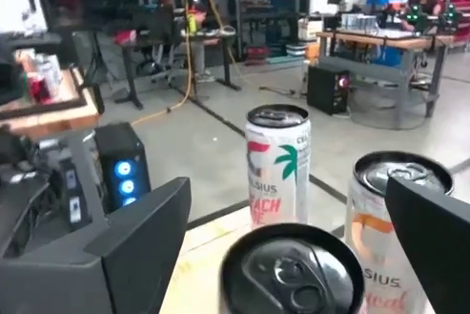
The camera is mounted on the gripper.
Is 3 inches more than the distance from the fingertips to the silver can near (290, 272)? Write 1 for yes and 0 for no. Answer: 1
